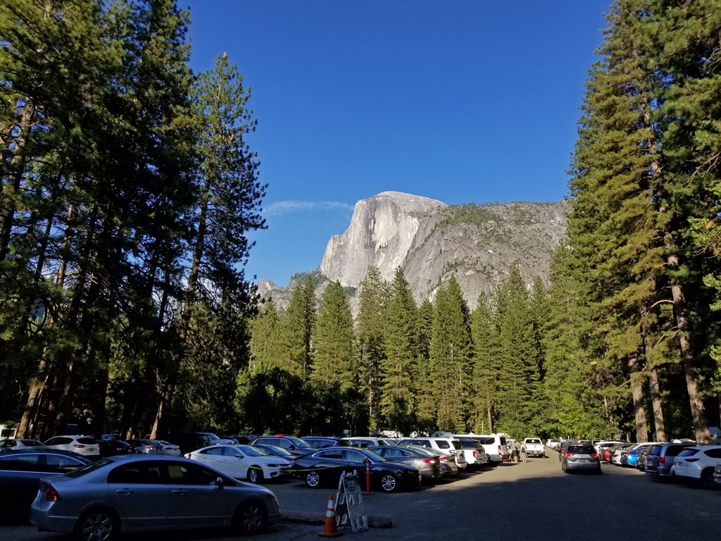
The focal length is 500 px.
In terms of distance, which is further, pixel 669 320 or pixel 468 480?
pixel 669 320

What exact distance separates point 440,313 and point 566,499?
62.0 m

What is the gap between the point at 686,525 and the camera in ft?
30.9

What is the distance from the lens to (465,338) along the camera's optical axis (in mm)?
73750

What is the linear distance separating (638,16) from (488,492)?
24.8m

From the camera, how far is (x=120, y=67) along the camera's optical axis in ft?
55.2

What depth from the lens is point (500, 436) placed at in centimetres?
3183

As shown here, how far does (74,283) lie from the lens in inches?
725

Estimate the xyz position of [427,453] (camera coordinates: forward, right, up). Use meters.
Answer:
(19.06, 2.57, -6.99)

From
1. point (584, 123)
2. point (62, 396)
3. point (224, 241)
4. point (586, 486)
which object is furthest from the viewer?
point (584, 123)

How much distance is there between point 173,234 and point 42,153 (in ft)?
16.9

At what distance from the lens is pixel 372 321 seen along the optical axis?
253 ft

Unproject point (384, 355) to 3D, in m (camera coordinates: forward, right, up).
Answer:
(72.69, 3.44, -12.37)

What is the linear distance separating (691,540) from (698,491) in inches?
362

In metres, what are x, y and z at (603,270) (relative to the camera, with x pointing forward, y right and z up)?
(27.05, 13.20, -0.02)

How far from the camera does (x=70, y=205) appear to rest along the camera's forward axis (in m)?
16.5

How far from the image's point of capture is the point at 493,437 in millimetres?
30672

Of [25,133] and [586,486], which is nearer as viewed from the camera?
[25,133]

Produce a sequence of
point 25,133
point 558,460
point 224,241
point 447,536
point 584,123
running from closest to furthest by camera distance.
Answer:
point 447,536 → point 25,133 → point 224,241 → point 584,123 → point 558,460

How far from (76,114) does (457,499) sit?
1576cm

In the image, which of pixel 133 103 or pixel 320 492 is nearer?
pixel 320 492

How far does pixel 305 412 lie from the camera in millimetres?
41812

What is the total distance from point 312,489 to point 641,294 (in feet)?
61.0
